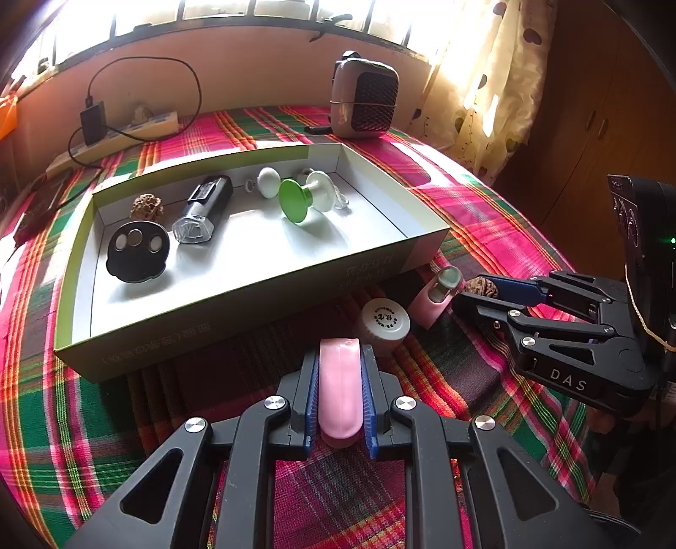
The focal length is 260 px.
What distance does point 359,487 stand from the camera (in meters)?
0.09

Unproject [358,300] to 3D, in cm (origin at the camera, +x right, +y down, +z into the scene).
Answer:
(1.2, 0.8, 15.7)

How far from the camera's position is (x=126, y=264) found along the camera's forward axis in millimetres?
118

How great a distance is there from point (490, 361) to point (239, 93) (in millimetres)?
597

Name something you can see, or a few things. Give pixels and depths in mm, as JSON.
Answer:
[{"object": "flashlight", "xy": [203, 209], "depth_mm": 154}, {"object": "shallow box", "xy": [236, 296], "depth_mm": 104}]

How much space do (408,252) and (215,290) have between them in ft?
0.39

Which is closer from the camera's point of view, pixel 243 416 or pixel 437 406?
pixel 243 416

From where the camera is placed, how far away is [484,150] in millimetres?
645

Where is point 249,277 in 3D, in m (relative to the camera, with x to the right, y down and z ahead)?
(-0.053, -0.006, 0.152)

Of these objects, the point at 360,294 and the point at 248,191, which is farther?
the point at 248,191

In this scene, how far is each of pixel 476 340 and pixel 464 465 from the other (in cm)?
11.3

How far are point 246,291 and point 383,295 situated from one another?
0.09m

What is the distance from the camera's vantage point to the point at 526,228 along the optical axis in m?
0.30

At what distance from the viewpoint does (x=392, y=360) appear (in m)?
0.14

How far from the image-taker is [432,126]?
657 mm

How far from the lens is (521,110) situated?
0.54m

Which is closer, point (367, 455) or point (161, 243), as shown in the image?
point (367, 455)

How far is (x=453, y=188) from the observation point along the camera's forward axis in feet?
1.02
